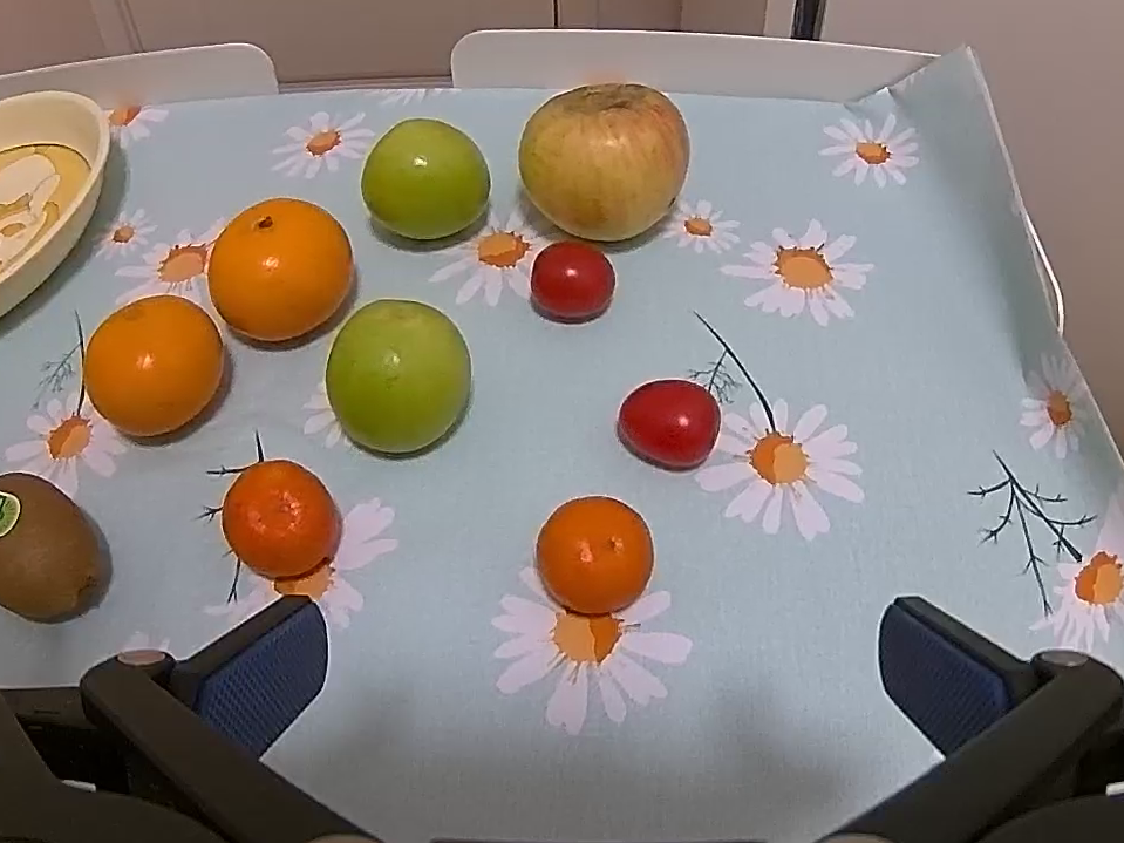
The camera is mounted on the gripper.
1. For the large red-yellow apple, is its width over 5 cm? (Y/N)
Y
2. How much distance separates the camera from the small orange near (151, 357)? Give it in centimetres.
29.9
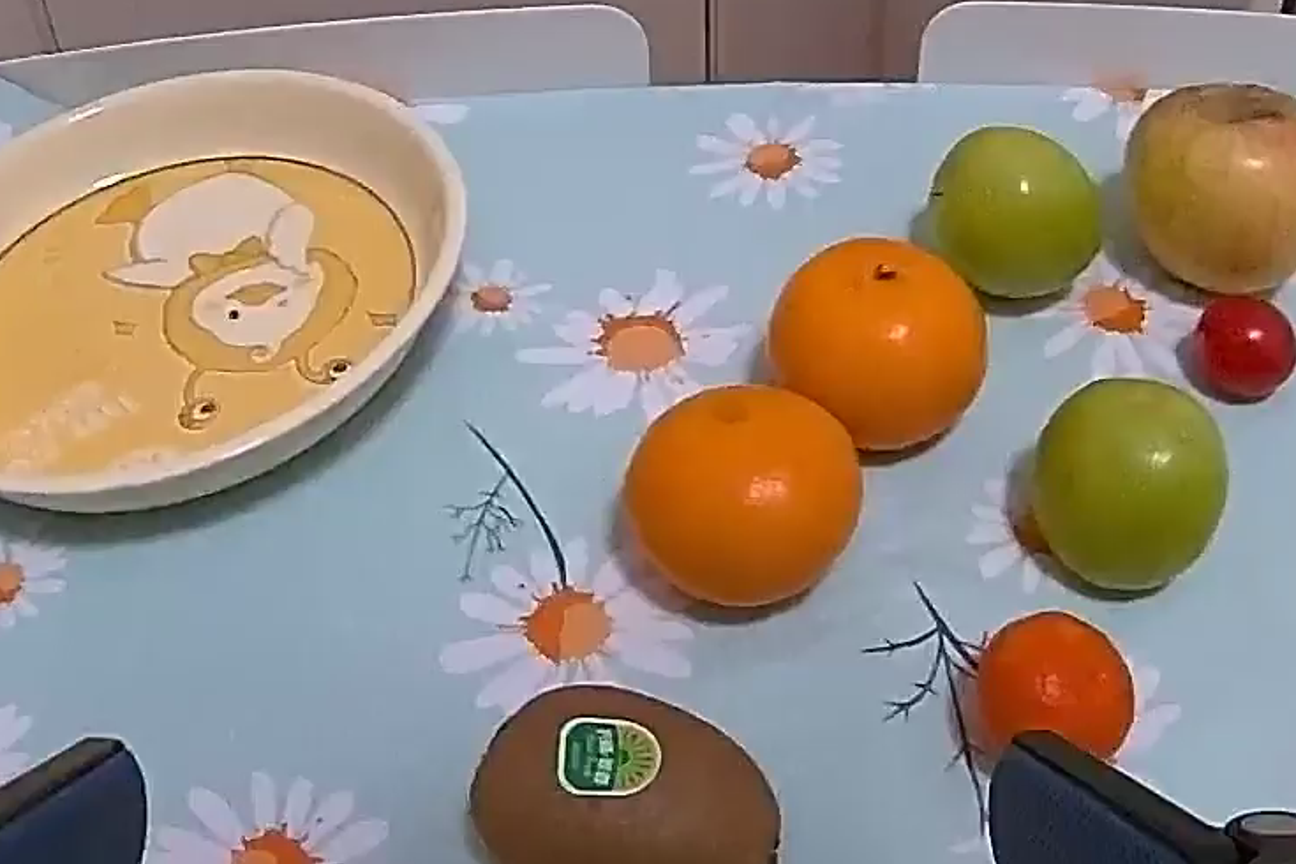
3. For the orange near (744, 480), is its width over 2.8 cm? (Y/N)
Y
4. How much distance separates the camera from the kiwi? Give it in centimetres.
26.1
